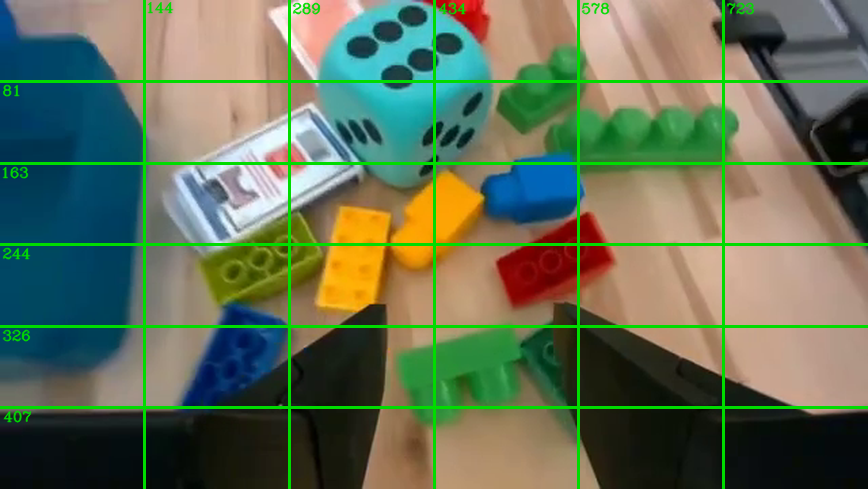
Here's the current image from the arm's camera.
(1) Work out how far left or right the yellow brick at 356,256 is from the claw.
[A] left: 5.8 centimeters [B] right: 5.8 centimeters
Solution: [A]
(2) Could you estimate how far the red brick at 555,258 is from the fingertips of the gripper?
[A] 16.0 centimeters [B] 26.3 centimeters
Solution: [A]
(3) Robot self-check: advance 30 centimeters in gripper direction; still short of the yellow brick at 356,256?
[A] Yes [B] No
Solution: [B]
